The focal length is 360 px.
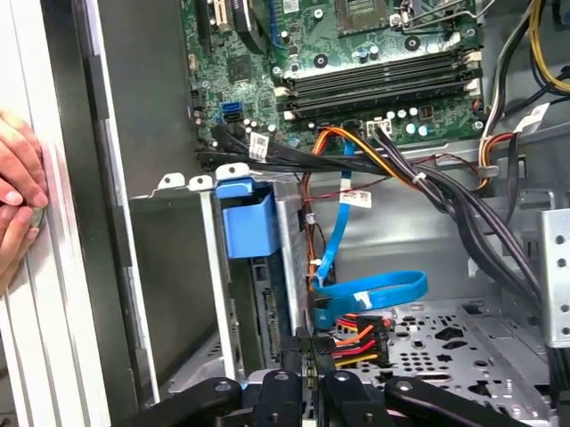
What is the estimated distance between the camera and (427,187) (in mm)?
238

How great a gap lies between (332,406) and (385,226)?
240mm

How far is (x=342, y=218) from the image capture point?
259 mm

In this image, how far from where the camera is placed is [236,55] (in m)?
0.315

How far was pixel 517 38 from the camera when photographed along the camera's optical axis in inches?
10.35

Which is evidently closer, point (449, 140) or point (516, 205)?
point (516, 205)

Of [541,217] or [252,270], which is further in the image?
[252,270]

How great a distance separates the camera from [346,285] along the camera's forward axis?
217 mm

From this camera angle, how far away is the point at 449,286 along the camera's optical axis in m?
0.315

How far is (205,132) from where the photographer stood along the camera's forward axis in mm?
326

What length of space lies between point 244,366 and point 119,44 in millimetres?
202

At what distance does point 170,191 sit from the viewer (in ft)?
0.652

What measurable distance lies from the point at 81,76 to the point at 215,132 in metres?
0.114

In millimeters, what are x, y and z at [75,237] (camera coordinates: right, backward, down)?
(-229, -386, 23)

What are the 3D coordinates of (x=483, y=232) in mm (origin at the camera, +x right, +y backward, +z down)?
(116, -204, 9)

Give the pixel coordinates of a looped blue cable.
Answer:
[365, 290]

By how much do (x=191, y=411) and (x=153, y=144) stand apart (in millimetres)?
187

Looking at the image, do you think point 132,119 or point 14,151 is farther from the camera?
point 14,151
